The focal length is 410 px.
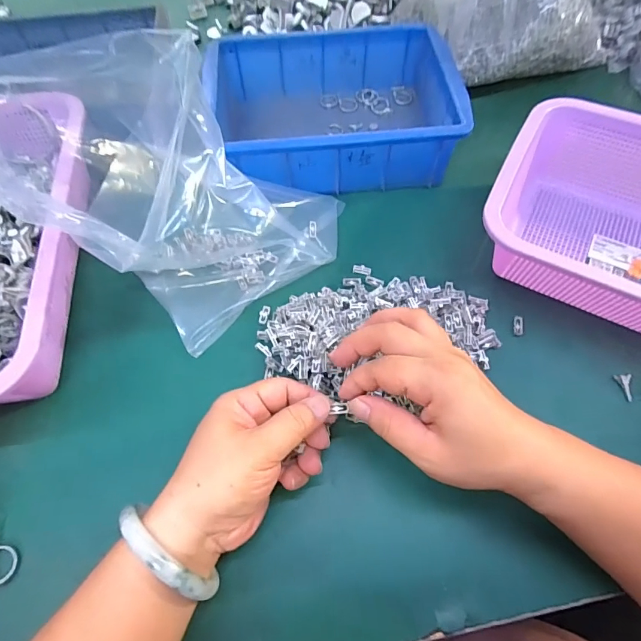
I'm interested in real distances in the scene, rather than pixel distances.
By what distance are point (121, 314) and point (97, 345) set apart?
3.2 cm

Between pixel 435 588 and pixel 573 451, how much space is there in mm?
120

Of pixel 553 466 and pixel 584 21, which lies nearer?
pixel 553 466

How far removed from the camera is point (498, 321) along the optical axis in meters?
0.35

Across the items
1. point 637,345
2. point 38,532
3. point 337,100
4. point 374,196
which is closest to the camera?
point 38,532

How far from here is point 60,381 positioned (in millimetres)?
331

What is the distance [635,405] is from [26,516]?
45.0 cm

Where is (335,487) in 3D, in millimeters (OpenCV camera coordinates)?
(10, 117, 287)

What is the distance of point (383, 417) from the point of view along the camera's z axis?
0.790ft

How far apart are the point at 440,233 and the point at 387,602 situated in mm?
304

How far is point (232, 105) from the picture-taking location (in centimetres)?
47.9

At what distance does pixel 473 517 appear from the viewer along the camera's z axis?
0.27m

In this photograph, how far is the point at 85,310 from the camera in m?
0.36

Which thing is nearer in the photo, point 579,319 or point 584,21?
point 579,319

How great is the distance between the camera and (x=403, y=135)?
14.46 inches

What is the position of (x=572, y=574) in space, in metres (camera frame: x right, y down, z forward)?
(0.154, 0.155, 0.251)

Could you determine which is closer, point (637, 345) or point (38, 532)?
point (38, 532)

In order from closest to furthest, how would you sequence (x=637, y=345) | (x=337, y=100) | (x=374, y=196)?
(x=637, y=345)
(x=374, y=196)
(x=337, y=100)

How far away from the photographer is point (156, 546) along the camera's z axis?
20.6 centimetres

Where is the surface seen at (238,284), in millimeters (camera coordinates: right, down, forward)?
(-73, -32, 366)

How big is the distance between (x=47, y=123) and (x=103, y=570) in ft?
1.27

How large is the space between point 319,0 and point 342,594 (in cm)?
64.3

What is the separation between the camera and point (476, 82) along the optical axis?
46.6cm
